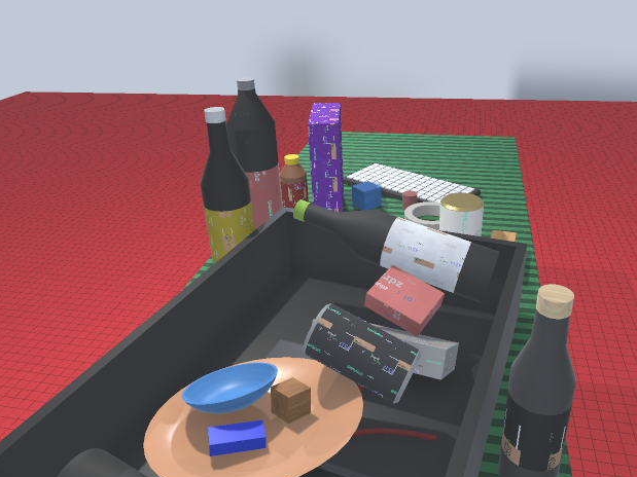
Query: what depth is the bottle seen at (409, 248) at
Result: 30.3 inches
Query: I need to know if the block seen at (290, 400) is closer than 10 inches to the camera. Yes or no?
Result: no
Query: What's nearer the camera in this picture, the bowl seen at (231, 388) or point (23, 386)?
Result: the bowl seen at (231, 388)
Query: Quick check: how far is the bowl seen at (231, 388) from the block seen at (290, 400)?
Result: 4.0 inches
